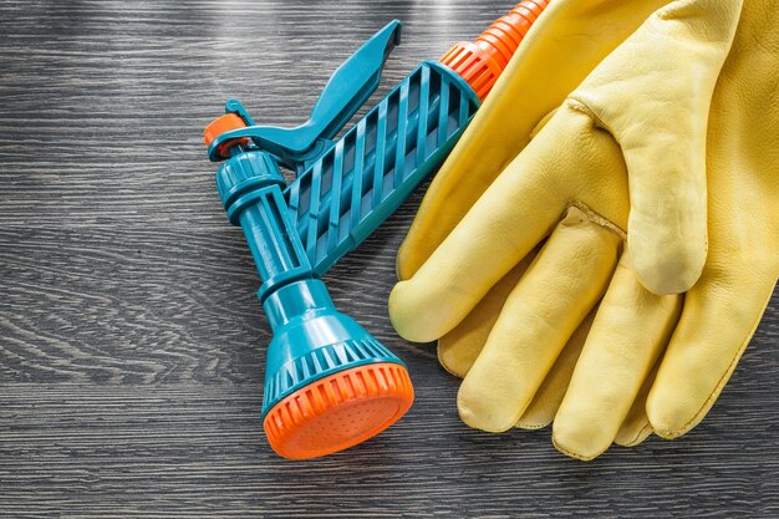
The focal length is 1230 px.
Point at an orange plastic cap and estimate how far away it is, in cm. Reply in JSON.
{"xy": [339, 411], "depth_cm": 44.5}
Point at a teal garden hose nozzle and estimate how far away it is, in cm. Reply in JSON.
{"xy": [291, 295], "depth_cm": 47.0}
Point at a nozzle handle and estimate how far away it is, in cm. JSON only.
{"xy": [322, 110], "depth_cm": 51.6}
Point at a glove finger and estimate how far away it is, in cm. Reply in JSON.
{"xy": [513, 223], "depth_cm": 47.2}
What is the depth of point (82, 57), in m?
0.557
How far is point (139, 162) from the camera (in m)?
0.537
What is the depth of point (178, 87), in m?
0.550
